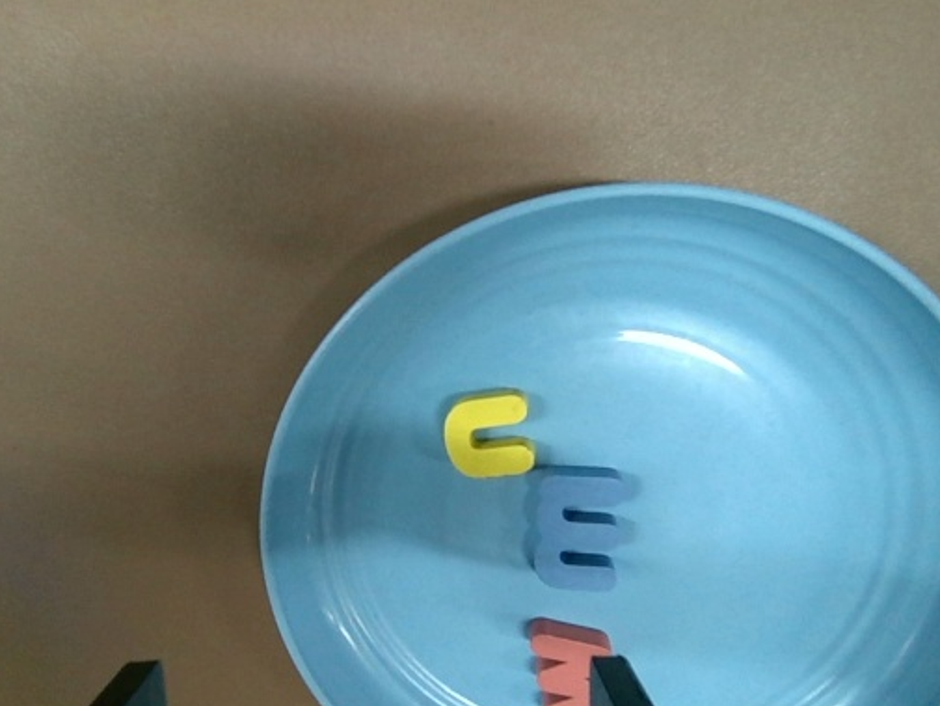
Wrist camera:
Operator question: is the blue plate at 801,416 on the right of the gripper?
Yes.
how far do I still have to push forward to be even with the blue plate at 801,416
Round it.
Approx. 4 cm.
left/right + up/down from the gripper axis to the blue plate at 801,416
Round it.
11 cm to the right, 5 cm up.
